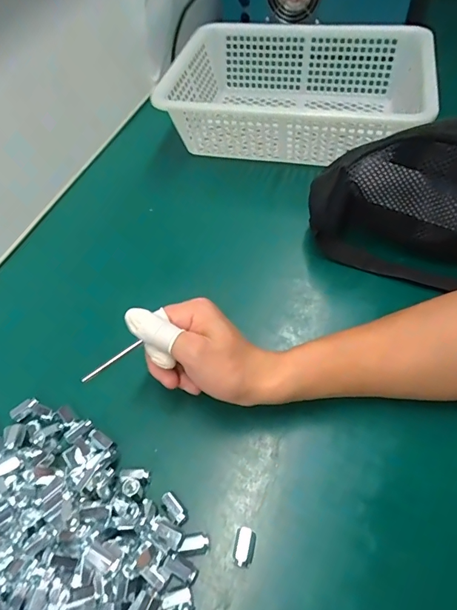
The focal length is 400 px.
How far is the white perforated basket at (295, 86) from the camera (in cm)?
53.1
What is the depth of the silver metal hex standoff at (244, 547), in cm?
27.0
